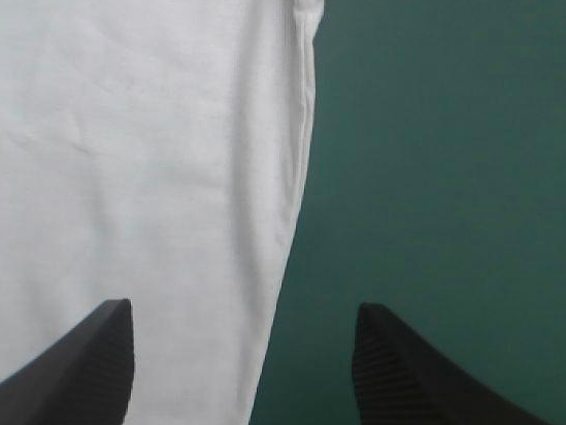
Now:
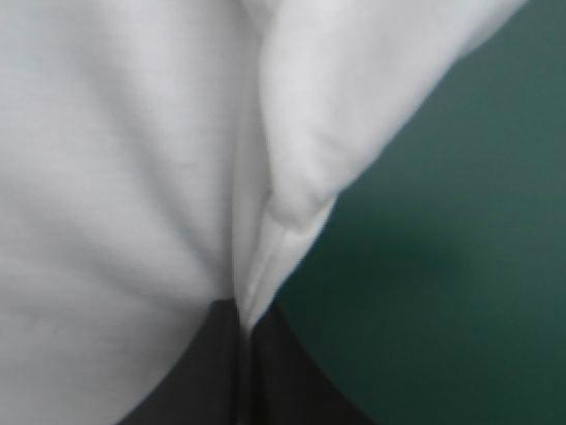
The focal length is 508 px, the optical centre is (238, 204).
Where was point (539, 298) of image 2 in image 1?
[408, 87]
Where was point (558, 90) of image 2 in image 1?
out of view
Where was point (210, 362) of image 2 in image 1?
on the gripper
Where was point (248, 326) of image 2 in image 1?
on the gripper
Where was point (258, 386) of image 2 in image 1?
on the gripper
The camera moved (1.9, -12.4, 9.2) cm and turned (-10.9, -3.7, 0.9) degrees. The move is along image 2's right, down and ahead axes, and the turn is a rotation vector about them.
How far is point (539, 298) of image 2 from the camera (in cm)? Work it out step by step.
Match in image 1: (408, 87)
Lens distortion: small
With the camera's turn undone = (408, 87) rotated by (10.9, 3.7, -0.9) degrees = (456, -29)
Disparity in y = -29 − 298 = -327 px
Pixels from centre = -29 − 204 = -233 px
Depth = (focal length × move down − pixels from centre × move ahead) ÷ disparity = (508 × (-12.4) − (-233) × 9.2) ÷ (-327) = (-6299.2 − (-2143.6)) ÷ (-327) = -4155.6 ÷ (-327) = 12.7 cm
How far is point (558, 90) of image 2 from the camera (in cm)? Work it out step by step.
Match in image 1: out of view, so can't triangulate
Depth ≈ 11.6 cm
